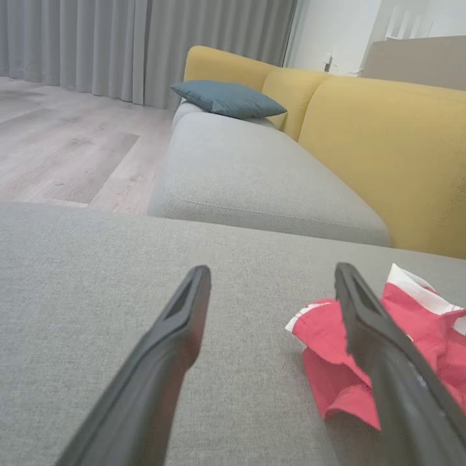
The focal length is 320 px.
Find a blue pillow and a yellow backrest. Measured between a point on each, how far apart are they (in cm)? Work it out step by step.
Blue pillow: at (228, 99), depth ≈ 162.1 cm
Yellow backrest: at (453, 157), depth ≈ 68.2 cm
Offset in the image plane ≈ 83.5 cm
Depth offset = 162.1 - 68.2 = 93.9 cm
Total distance = √(offset in the image plane² + depth offset²) = √(83.5² + 93.9²) = 125.7 cm
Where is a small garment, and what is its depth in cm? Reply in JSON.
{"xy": [433, 321], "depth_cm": 24.2}
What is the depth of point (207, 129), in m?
1.112
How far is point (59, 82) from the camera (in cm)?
315.1
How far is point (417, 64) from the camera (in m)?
1.303
